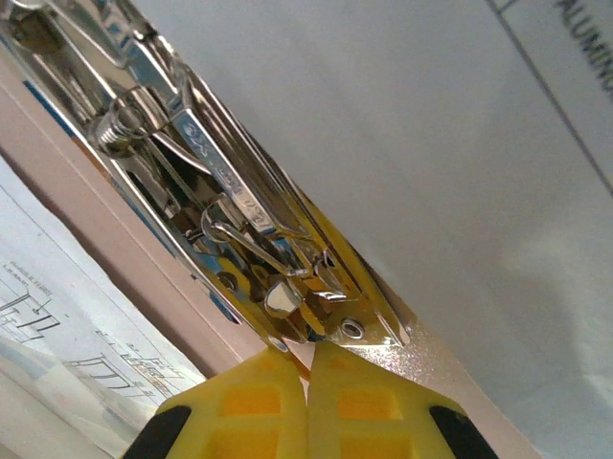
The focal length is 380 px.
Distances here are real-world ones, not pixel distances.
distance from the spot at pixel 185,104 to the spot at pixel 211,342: 7.4 centimeters.
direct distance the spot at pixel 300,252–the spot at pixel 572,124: 5.0 centimeters.
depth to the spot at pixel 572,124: 4.5 centimeters.
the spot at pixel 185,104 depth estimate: 6.6 centimeters.
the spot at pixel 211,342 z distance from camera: 11.4 centimeters.
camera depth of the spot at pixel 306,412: 6.2 centimeters.
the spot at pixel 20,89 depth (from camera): 8.1 centimeters.
